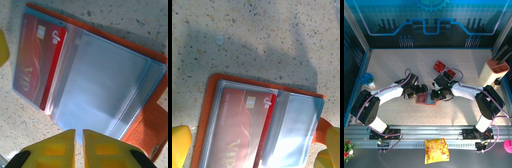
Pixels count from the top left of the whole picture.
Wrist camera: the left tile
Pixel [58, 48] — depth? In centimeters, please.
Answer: 11.8 cm
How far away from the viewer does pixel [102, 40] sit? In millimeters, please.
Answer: 100 mm
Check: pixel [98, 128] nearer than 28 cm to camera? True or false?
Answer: true
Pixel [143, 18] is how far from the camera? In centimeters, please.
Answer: 9.5 cm
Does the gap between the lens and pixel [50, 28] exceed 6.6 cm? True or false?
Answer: true
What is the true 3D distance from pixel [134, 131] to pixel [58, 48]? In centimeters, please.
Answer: 9.2 cm
